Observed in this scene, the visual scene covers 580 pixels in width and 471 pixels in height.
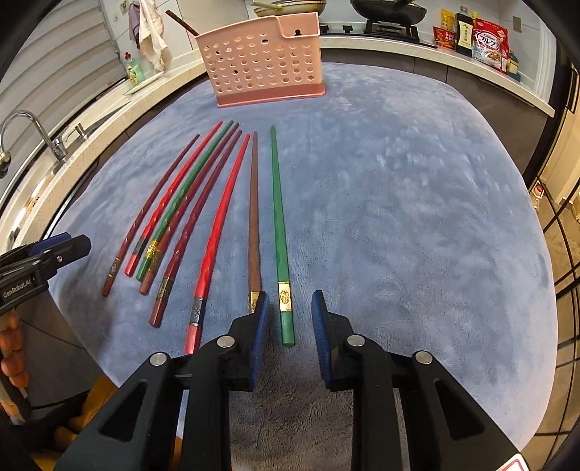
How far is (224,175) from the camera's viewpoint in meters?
0.212

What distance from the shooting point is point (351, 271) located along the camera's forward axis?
14.2 centimetres

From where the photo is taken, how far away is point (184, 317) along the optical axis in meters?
0.139

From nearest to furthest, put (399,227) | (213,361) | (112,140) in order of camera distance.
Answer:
(213,361) → (399,227) → (112,140)

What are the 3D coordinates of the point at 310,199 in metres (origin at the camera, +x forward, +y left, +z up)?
(0.178, -0.015, 0.035)

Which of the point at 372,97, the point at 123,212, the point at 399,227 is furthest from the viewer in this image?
the point at 372,97

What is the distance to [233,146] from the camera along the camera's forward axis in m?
0.239

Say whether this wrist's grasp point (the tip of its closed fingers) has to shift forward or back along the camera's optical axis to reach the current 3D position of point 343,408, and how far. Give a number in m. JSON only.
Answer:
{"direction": "back", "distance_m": 0.032}

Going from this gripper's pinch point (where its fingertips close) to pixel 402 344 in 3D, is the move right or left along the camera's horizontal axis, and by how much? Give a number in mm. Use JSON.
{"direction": "right", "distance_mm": 64}

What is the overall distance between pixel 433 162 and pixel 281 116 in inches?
7.82

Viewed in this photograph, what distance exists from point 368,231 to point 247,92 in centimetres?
30.1

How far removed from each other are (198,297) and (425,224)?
0.174m

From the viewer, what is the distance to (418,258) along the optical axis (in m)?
0.138

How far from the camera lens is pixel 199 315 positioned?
134 millimetres

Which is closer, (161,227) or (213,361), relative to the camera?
(213,361)

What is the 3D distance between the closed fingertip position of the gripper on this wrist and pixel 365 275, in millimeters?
50

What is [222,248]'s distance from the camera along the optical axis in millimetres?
165

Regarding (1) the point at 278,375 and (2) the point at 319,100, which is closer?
(1) the point at 278,375

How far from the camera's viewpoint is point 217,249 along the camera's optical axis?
16.6 centimetres

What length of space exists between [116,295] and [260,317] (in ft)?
0.516

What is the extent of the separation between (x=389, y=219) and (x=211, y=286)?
139 mm

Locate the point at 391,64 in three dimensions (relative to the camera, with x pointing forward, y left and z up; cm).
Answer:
(50.3, -32.7, 58.6)

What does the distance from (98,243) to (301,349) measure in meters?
0.258

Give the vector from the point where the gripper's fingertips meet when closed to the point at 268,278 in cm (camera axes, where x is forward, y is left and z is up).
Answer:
(1.8, 1.7, 1.4)

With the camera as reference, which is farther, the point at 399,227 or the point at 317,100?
the point at 317,100

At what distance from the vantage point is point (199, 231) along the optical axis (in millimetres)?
177

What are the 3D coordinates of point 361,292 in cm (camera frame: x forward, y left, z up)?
(13.3, -4.3, -3.0)
